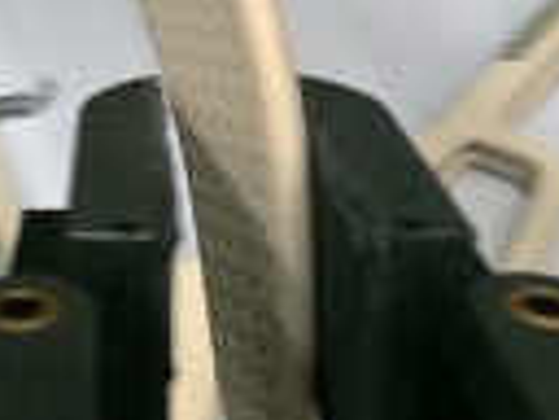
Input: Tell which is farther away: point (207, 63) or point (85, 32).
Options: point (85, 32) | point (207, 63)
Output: point (85, 32)
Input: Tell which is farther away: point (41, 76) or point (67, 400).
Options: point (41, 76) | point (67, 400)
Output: point (41, 76)
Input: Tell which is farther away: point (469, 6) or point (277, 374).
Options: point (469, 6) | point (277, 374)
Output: point (469, 6)
